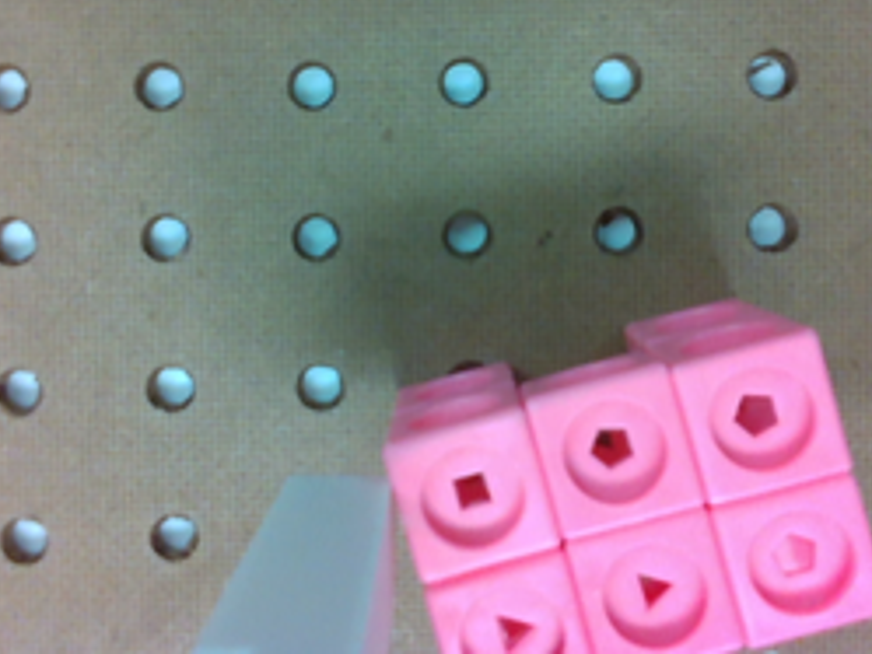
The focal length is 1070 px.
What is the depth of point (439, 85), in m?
0.178
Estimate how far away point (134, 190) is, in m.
0.179
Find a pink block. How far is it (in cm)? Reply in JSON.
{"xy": [800, 554], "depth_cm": 14.5}
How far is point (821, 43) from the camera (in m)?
0.178
